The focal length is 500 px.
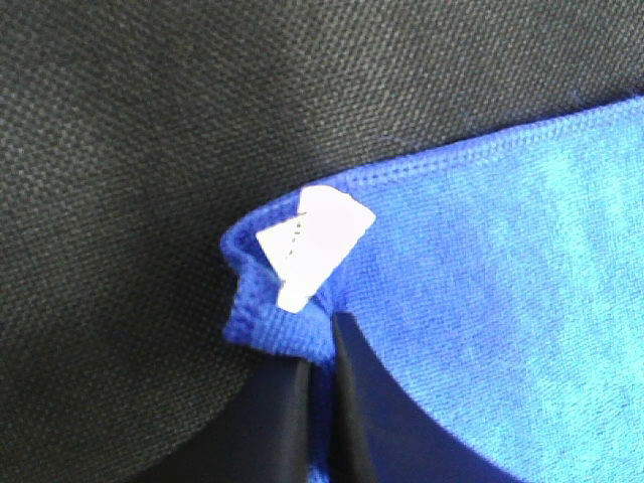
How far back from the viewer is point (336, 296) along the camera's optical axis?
0.123 metres

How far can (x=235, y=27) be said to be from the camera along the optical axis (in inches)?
4.50

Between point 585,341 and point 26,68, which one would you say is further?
point 585,341

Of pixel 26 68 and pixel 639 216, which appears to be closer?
pixel 26 68

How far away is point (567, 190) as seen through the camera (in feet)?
0.463

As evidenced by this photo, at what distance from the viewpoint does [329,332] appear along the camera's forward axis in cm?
10.4

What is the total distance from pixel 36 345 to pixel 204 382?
0.124 feet

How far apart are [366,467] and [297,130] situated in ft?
0.262

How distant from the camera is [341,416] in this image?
0.082 metres

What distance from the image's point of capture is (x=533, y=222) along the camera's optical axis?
139 mm

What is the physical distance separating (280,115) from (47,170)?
0.171 ft

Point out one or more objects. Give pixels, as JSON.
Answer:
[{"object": "small white tag", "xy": [309, 246]}]

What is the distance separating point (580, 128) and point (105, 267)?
0.425ft

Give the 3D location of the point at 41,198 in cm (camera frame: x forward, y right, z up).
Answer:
(10.7, -6.0, 0.4)

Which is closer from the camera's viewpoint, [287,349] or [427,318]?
[287,349]

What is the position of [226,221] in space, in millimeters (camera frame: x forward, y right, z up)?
(118, -22, -1)

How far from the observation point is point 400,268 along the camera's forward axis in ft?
0.426

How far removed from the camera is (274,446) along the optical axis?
0.218 ft
